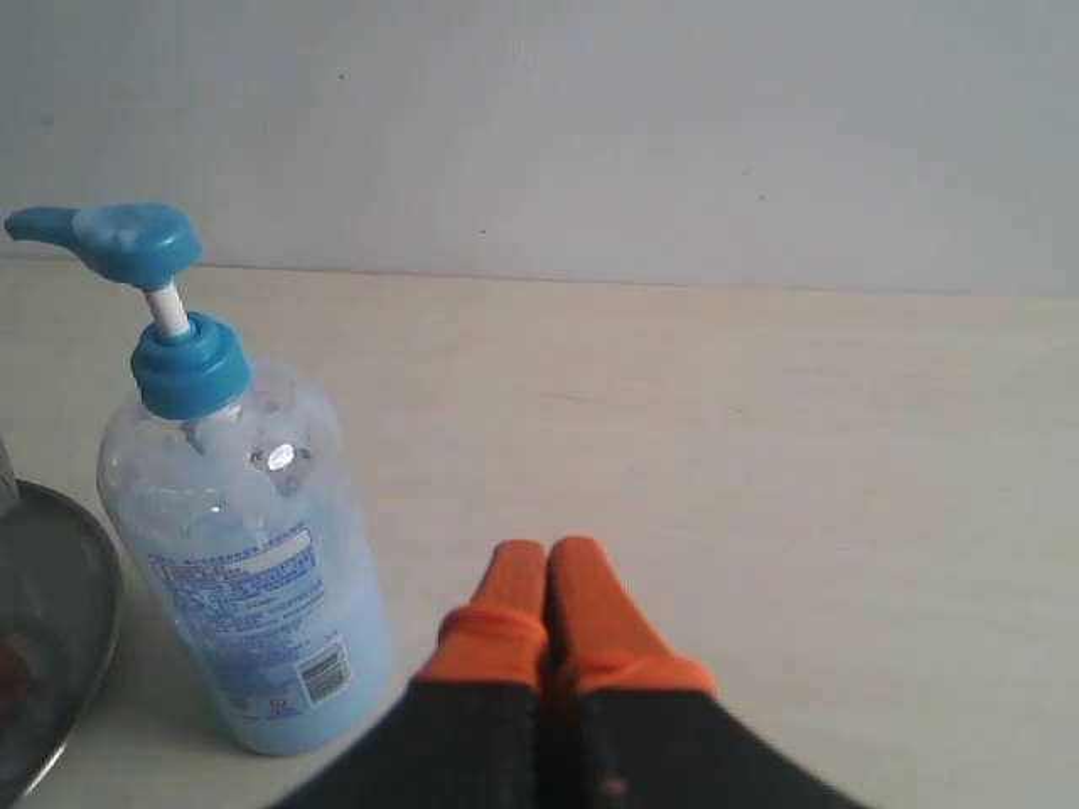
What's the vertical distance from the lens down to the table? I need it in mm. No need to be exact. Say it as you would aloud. Three hundred eighty-six millimetres
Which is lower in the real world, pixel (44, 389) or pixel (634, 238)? Pixel (44, 389)
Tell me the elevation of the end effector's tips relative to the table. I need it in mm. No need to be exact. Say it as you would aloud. Two hundred eighty-two millimetres
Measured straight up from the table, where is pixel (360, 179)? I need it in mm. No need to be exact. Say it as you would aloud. Eighty-three millimetres
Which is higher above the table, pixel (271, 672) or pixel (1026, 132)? Pixel (1026, 132)
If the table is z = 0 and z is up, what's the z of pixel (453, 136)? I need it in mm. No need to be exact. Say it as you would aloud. One hundred twenty millimetres
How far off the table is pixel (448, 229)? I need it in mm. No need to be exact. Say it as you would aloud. Forty-two millimetres
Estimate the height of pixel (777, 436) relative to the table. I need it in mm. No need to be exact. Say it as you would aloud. Zero millimetres
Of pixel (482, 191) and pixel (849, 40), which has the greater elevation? Pixel (849, 40)
